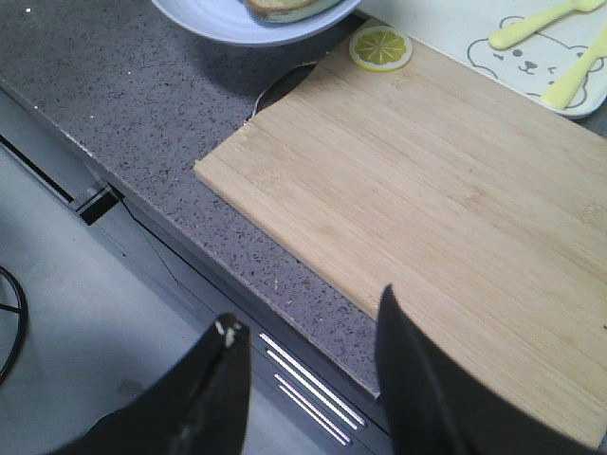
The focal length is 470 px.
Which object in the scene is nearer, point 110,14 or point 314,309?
point 314,309

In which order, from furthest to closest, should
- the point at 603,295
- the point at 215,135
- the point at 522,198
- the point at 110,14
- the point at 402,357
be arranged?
the point at 110,14
the point at 215,135
the point at 522,198
the point at 603,295
the point at 402,357

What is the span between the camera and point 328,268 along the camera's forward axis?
33.1 centimetres

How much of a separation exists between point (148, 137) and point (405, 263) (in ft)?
0.804

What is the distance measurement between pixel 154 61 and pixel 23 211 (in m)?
1.113

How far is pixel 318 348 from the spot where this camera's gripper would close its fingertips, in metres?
0.210

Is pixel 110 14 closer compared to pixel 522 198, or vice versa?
pixel 522 198

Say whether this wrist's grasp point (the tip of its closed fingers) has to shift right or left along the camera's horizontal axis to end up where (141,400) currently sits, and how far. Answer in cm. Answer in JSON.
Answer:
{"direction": "left", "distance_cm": 2.9}

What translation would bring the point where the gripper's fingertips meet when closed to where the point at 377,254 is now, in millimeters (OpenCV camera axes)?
(52, -5, 216)

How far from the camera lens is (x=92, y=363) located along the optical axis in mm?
1138

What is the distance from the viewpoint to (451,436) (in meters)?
0.063

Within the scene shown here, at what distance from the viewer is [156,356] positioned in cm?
114.4

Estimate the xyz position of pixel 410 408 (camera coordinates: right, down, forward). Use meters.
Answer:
(0.020, 0.035, 0.085)

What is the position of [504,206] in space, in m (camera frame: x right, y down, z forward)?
(0.152, -0.008, 0.350)

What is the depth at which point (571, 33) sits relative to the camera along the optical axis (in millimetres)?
462

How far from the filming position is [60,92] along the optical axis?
1.442 feet

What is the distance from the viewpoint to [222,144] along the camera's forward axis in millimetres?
386

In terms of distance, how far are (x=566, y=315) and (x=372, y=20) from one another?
31.4cm

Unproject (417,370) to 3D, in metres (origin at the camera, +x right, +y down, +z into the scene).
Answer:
(0.021, 0.027, 0.083)

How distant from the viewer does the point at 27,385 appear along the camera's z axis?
43.84 inches

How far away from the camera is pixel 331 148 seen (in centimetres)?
38.1

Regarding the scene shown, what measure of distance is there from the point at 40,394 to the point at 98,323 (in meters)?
0.196

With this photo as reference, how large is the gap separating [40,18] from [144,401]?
54.0 centimetres

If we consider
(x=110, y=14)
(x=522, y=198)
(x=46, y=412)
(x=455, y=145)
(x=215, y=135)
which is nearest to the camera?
(x=522, y=198)

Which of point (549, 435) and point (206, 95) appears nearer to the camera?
point (549, 435)

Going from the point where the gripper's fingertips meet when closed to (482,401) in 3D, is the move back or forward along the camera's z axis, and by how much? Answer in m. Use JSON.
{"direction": "back", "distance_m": 0.044}

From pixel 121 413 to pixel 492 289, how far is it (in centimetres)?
29.1
